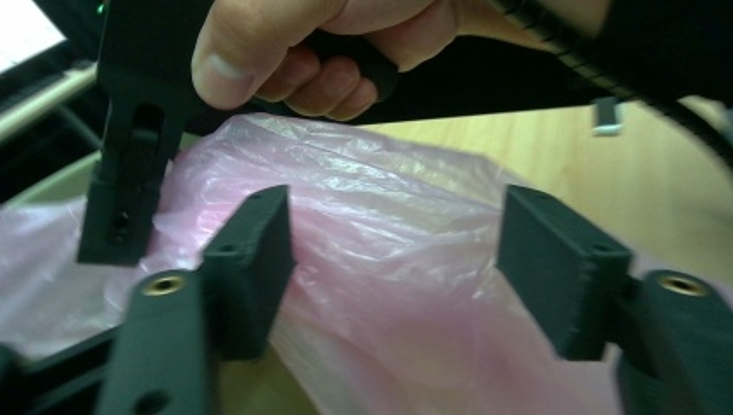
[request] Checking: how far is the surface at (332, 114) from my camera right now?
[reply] I'd say 16.6 cm.
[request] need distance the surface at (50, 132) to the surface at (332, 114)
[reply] Around 206.1 cm.
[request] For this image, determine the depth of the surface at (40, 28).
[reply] Somewhere near 156.0 cm.
